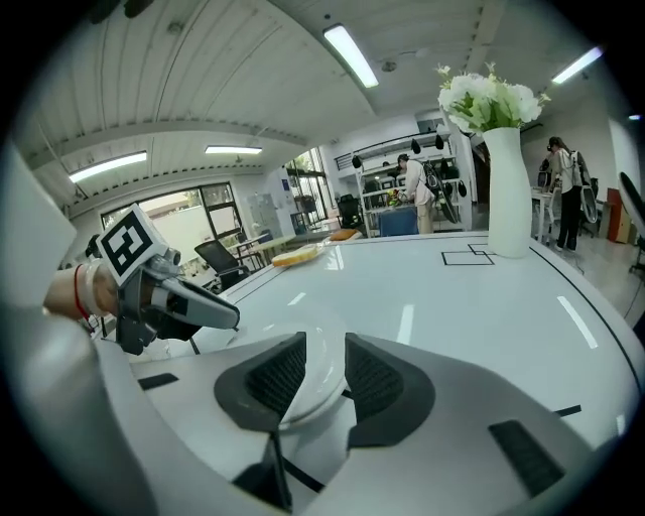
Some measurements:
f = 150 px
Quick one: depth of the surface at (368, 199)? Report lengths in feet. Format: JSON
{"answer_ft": 11.1}

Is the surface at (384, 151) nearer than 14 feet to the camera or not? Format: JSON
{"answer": true}

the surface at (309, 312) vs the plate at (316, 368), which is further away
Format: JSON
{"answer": "surface at (309, 312)"}

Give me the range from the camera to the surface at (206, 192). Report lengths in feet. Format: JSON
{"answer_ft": 11.0}

